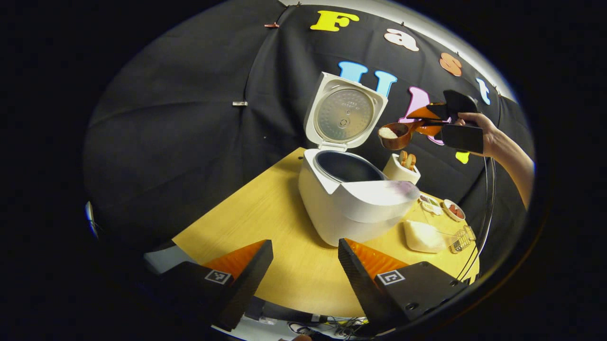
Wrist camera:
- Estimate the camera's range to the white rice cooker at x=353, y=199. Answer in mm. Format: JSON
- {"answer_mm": 225}
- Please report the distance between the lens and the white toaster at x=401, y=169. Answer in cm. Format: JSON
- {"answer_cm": 49}
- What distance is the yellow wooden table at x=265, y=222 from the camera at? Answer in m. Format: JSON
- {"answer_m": 0.35}
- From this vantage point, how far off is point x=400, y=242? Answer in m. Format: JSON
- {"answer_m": 0.35}
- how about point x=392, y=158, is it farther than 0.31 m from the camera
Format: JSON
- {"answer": true}
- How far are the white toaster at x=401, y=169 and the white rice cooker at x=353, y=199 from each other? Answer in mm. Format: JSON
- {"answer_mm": 404}
